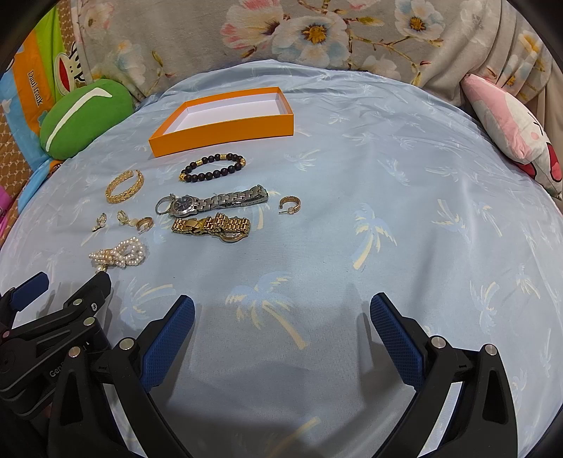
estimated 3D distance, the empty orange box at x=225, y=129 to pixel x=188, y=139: 5.4 centimetres.
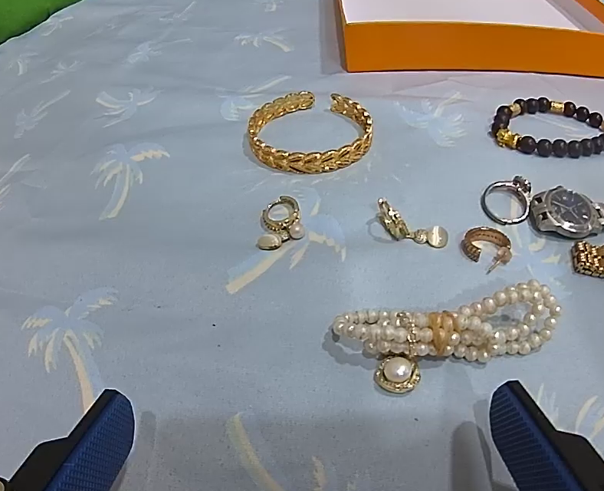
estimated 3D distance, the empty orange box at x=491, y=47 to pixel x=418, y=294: 17.9 centimetres.
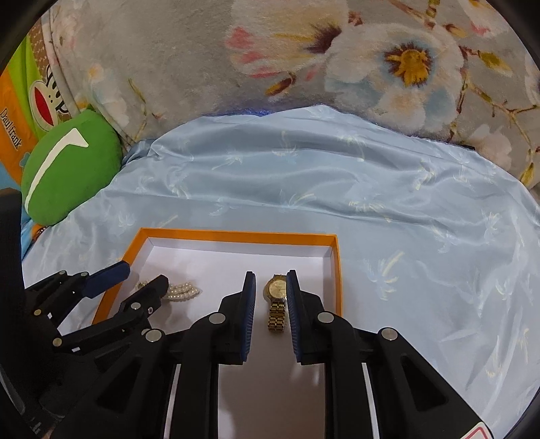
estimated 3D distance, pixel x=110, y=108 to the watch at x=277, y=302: 53.7 centimetres.
